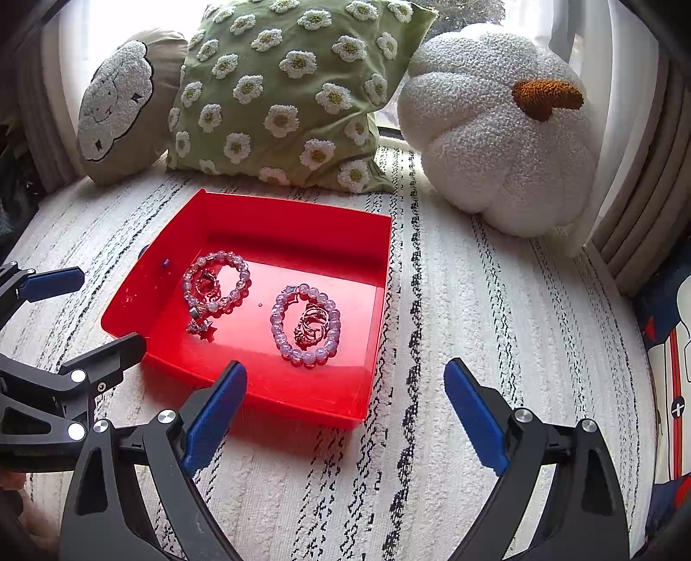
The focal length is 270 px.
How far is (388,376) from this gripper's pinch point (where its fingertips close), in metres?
0.082

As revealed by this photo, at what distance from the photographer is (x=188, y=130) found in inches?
11.96

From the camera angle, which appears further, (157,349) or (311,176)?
(311,176)

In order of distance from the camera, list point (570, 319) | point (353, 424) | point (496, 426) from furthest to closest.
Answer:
point (570, 319), point (353, 424), point (496, 426)

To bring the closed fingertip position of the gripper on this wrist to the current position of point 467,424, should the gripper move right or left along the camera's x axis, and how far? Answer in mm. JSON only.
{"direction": "right", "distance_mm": 44}

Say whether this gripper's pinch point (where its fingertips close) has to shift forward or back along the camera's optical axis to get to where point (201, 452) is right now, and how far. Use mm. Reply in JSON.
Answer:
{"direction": "back", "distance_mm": 70}

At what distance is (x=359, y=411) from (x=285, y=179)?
291 mm

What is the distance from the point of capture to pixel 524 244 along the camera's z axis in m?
0.321

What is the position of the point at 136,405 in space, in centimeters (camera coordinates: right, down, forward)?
(-17.2, 9.9, 15.4)

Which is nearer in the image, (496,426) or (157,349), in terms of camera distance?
(496,426)

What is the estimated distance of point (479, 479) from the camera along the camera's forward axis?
143mm

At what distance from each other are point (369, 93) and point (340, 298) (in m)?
0.274

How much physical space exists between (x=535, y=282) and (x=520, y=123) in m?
0.198

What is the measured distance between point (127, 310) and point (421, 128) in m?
0.385

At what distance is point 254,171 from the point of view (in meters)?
0.324

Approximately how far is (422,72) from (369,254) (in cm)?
28.3

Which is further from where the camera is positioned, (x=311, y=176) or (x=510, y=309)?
(x=311, y=176)

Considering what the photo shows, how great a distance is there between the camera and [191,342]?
19.5 centimetres

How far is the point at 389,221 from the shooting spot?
0.231 metres

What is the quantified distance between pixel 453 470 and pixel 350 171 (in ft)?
1.134

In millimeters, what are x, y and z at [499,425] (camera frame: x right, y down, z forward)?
(47, 42, 62)

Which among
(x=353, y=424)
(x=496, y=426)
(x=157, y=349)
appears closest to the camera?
(x=496, y=426)

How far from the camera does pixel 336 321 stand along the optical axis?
211 millimetres

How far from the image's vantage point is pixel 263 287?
0.237 meters

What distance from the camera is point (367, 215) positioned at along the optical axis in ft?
0.764

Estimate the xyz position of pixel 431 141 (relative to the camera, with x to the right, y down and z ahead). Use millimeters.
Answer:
(114, -189, 295)

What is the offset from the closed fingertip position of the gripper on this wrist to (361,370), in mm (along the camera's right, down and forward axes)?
(12, 27, 66)
